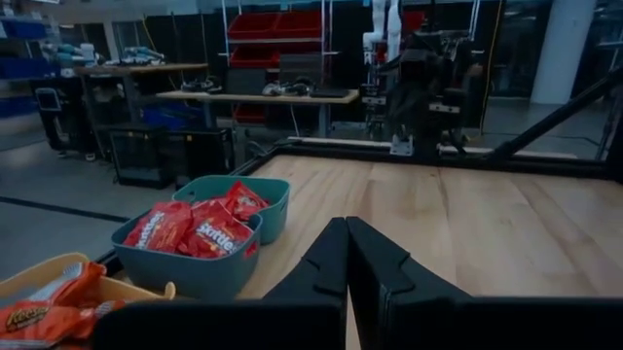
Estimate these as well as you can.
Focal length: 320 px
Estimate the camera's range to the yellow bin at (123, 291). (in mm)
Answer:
286 millimetres.
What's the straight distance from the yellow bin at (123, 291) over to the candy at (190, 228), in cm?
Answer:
Around 8.7 centimetres.
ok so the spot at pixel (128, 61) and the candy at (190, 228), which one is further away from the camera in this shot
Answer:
That would be the spot at pixel (128, 61).
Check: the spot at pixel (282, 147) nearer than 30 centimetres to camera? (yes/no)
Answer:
no
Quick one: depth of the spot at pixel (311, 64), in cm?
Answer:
314.3 centimetres from the camera.
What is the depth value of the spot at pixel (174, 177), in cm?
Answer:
Around 272.0 centimetres.
